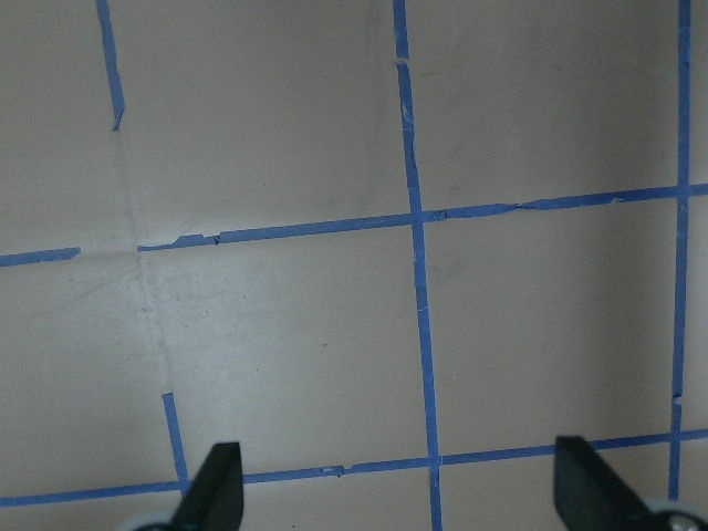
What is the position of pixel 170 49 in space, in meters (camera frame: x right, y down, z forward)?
(-0.156, -0.182, 0.431)

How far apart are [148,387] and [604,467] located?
45.1cm

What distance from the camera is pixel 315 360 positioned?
0.486 metres

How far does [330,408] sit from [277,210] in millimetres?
196

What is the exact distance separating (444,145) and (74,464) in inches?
18.37

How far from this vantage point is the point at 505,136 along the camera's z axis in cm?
44.9

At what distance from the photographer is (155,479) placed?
1.664 feet

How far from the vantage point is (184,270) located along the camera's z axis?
46.8cm

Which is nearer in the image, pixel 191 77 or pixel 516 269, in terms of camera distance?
pixel 191 77

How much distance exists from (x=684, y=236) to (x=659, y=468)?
0.234 meters

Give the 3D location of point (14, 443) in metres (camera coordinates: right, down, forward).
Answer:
(-0.333, 0.173, 0.498)

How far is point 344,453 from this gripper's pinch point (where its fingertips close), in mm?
367

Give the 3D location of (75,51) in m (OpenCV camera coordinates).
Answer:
(-0.236, -0.180, 0.431)

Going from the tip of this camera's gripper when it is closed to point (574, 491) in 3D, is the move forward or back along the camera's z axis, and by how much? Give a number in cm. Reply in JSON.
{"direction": "back", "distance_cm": 2.9}

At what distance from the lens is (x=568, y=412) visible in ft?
1.638

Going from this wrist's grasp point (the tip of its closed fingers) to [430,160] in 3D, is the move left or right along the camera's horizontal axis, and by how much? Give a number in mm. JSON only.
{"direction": "right", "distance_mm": 54}

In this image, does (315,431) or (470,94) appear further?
(315,431)

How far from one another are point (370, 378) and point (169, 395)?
19.1 centimetres

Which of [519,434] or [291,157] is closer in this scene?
[291,157]

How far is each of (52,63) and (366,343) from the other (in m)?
0.365

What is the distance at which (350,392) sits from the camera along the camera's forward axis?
1.616 feet

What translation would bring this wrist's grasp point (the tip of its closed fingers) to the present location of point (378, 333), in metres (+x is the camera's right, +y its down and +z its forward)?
(0.009, 0.006, 0.322)

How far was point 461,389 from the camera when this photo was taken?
1.620 feet

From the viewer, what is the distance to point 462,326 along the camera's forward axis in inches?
18.96

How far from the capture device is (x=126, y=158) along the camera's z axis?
1.471 ft
